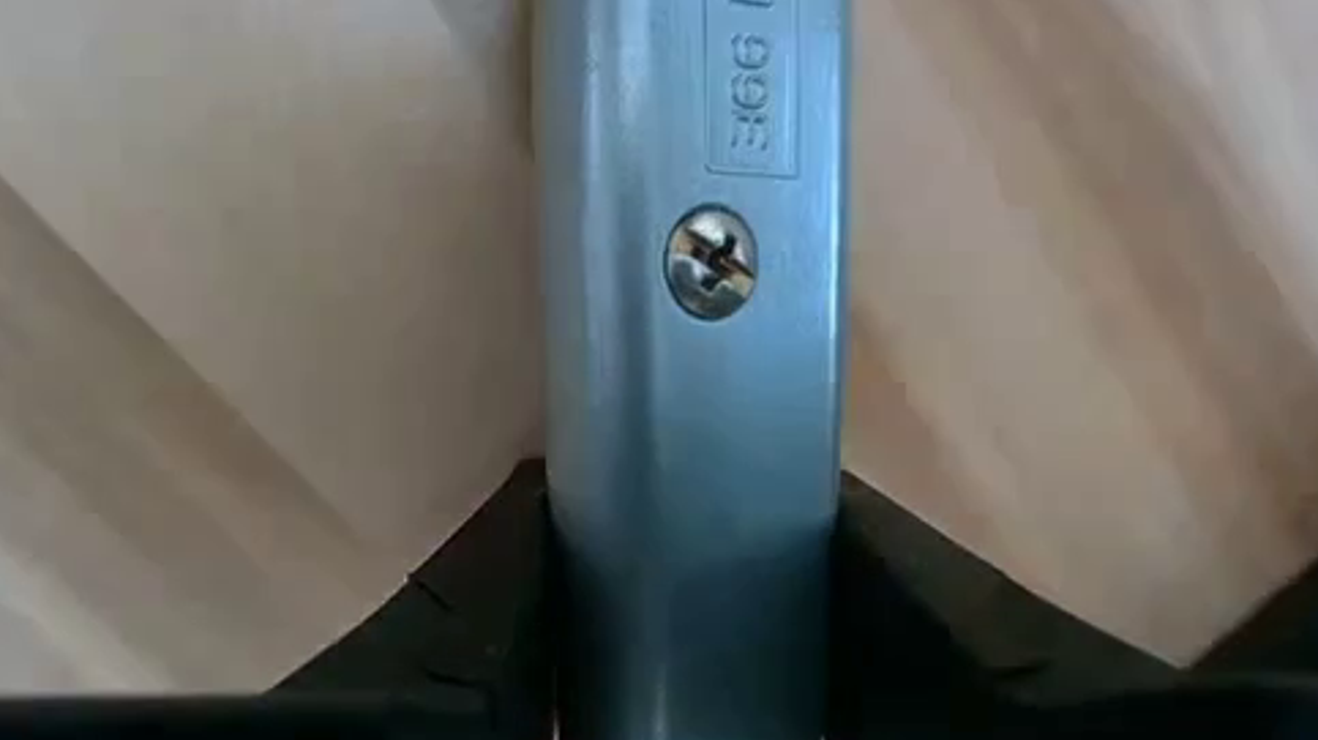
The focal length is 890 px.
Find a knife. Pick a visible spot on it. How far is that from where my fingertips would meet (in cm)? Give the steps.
Where the fingertips would meet: at (681, 503), depth ≈ 10.9 cm
Knife: at (689, 268), depth ≈ 7.7 cm
Forward = object depth − fingertip depth = 7.7 − 10.9 = -3.2 cm
Right of the fingertips ≈ -0.2 cm
Down from the fingertips ≈ -2.6 cm
Distance = √(forward² + right² + down²) = √((-3.2)² + (-0.2)² + (-2.6)²) = 4.1 cm
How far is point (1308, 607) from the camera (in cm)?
13.2
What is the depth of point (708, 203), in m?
0.077
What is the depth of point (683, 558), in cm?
8.0
